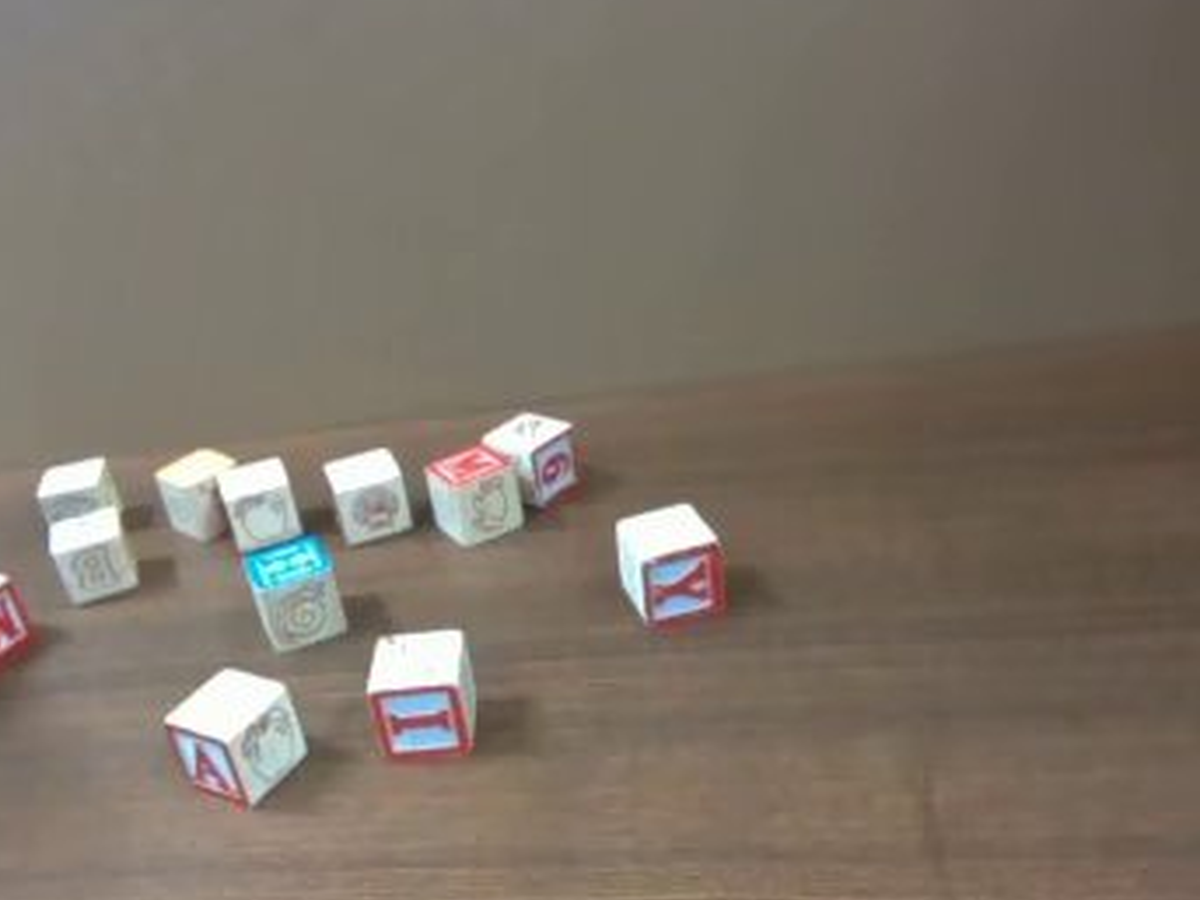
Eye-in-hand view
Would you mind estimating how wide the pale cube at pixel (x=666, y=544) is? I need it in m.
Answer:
0.037
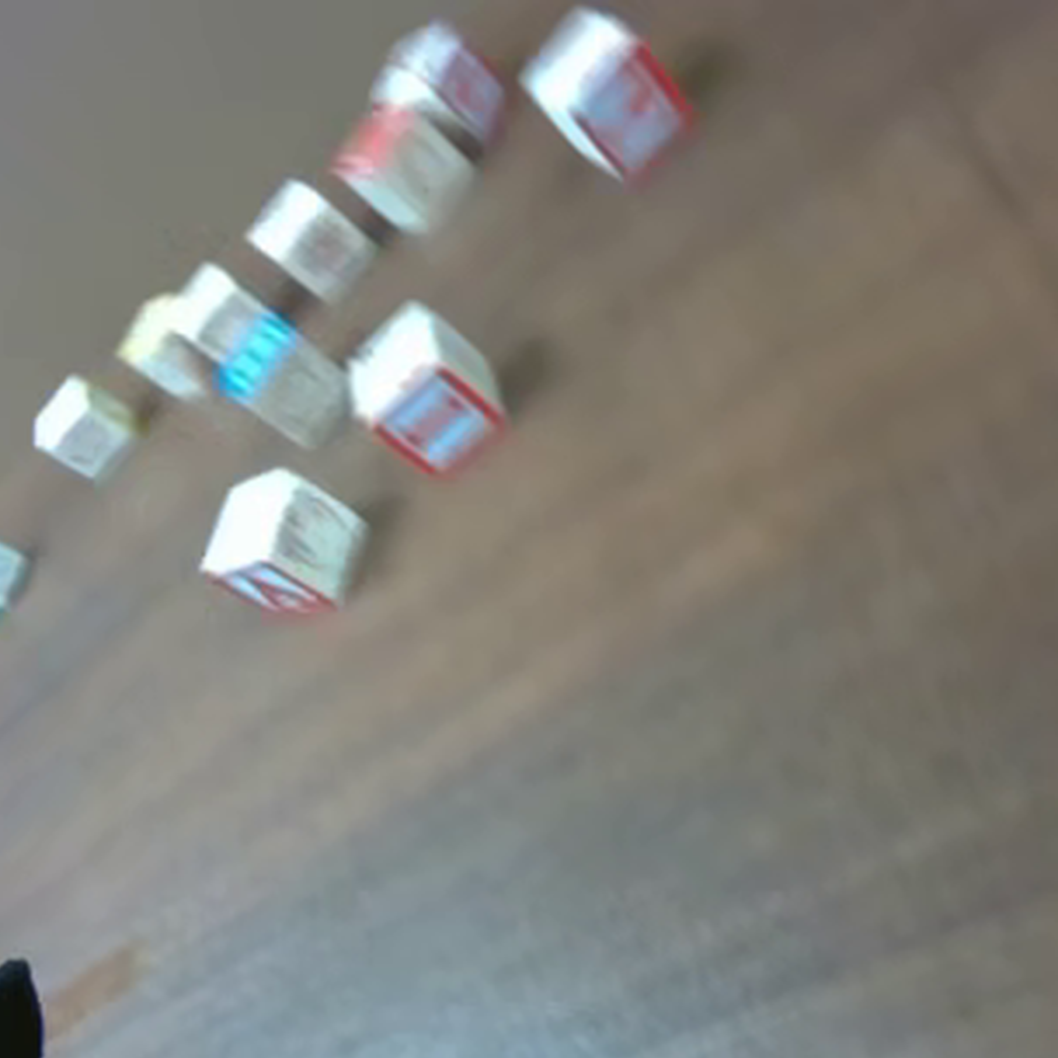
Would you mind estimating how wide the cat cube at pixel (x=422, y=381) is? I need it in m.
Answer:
0.046
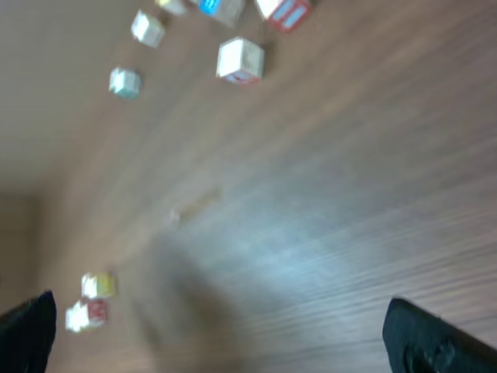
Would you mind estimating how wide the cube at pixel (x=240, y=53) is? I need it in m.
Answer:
0.045
